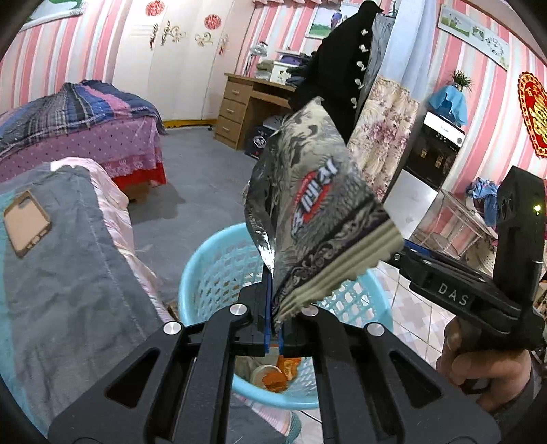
(1) closer to camera: pixel (383, 189) or pixel (222, 64)? Reply in plain English.
Solution: Pixel (383, 189) and pixel (222, 64) differ in depth, and the closer of them is pixel (383, 189).
(2) Let me know the depth of pixel (228, 83). Reply in plain English.
Solution: In camera coordinates, pixel (228, 83) has a depth of 1.76m.
(3) Looking at this photo, what's the depth of pixel (301, 98)? Reply in plain English.
Solution: From where the picture was taken, pixel (301, 98) is about 1.27m away.
(4) distance from camera to pixel (338, 142)? Reply in plain English.
Solution: In this image, the depth of pixel (338, 142) is roughly 0.07m.
(5) Pixel (267, 216) or pixel (435, 111), which one's closer? Reply in plain English.
Solution: Between pixel (435, 111) and pixel (267, 216), the one more in the foreground is pixel (267, 216).
(6) Next, the distance between pixel (383, 189) and pixel (301, 98). Reply in plain English.
Solution: Pixel (383, 189) and pixel (301, 98) sit about 0.82m from each other.
